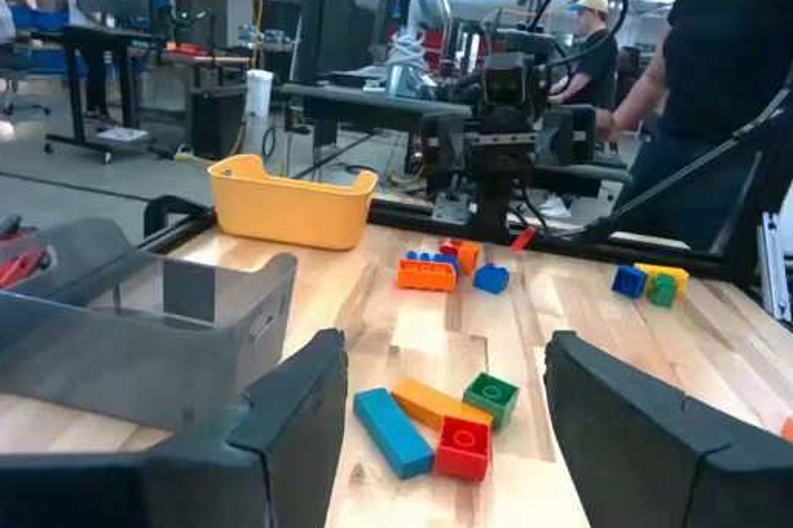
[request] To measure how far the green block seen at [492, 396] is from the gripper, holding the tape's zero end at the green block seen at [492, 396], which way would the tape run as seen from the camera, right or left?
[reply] left
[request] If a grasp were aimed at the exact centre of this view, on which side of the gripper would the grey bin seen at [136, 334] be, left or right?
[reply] left
